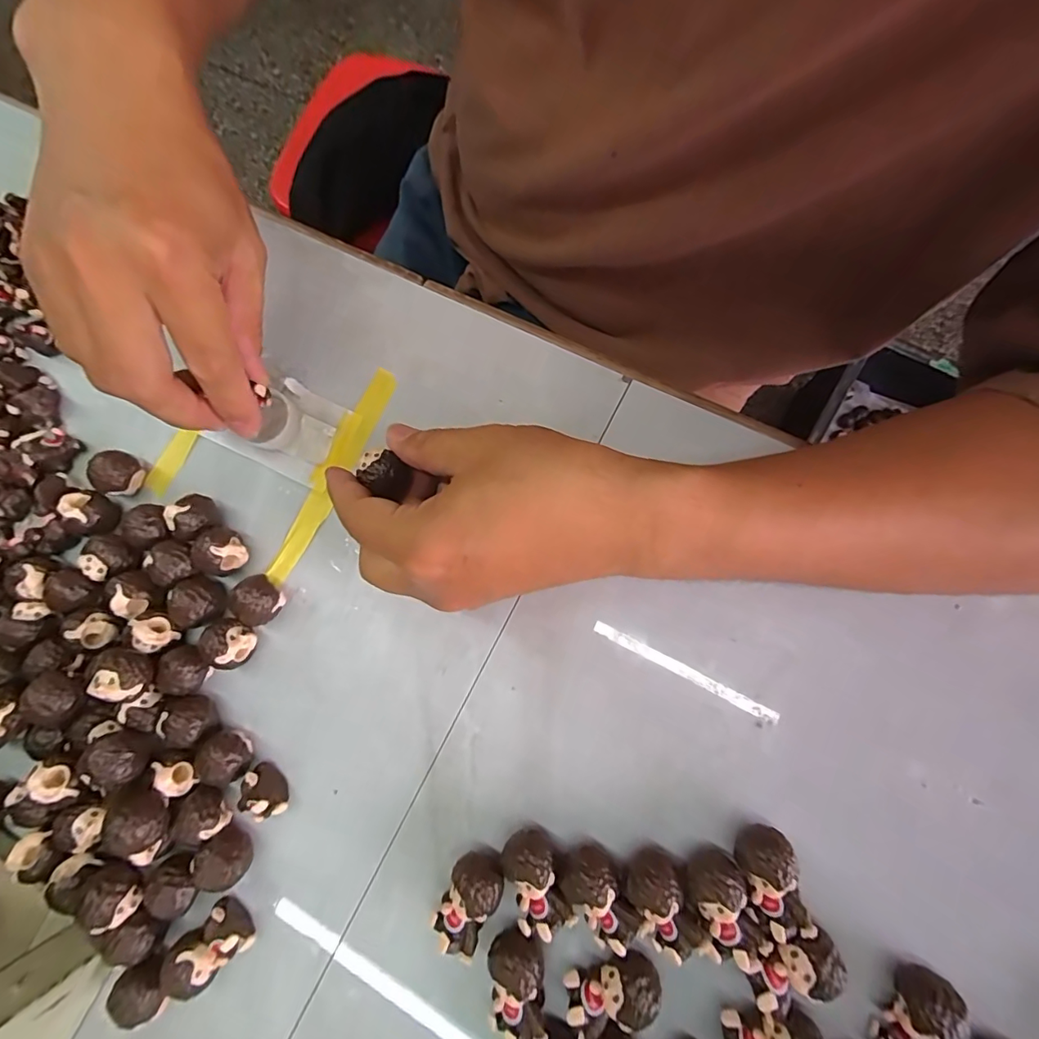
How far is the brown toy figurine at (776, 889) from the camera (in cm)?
22.1
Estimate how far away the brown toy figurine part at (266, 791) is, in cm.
24.9
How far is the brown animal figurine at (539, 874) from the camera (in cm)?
23.0
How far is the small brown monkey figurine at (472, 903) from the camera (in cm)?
23.1
